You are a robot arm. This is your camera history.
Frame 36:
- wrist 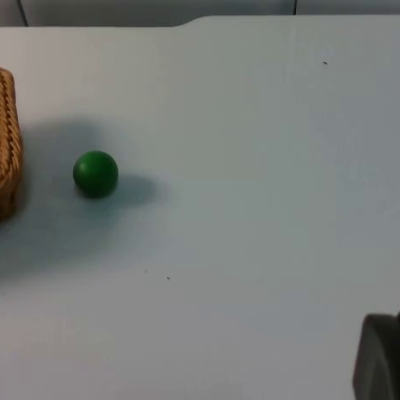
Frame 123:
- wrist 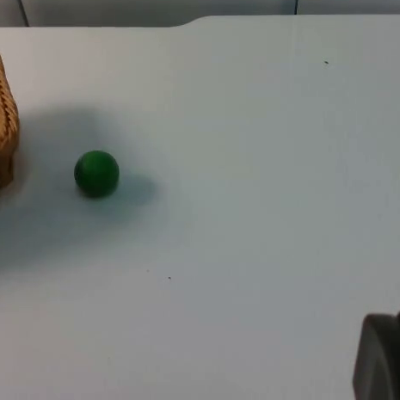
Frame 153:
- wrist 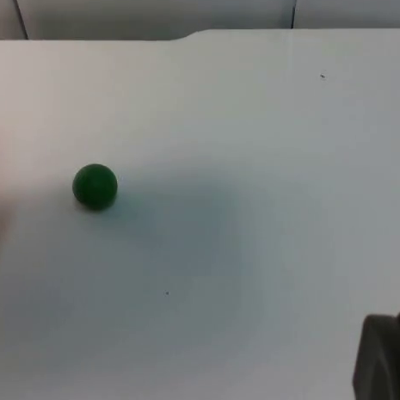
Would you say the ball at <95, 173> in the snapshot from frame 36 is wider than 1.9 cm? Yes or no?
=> yes
